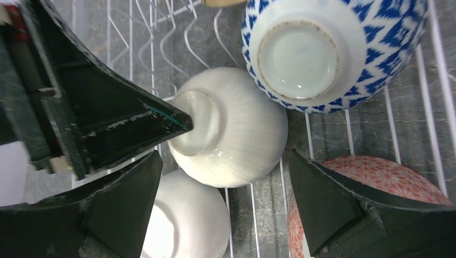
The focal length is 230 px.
Q: The gripper needs to line up with the white bowl at [227, 153]; what side-to-side move does that take? Give it in centimetres.
A: Right by 0.2 centimetres
Q: Determine the axial distance between the fingertips and the white bowl at [227, 153]. Give it in centimetres.
A: Around 1.8 centimetres
